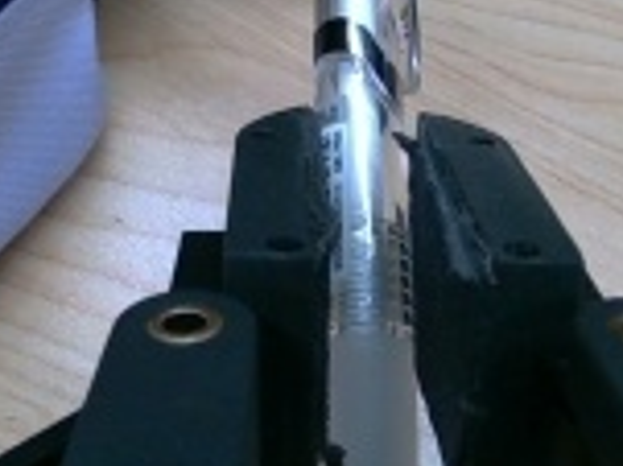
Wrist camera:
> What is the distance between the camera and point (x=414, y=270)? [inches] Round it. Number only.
4
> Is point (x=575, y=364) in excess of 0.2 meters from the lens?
No.
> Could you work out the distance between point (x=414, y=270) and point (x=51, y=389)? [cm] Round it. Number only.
7
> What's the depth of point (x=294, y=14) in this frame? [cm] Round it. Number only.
18
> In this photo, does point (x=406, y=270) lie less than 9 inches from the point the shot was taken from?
Yes.
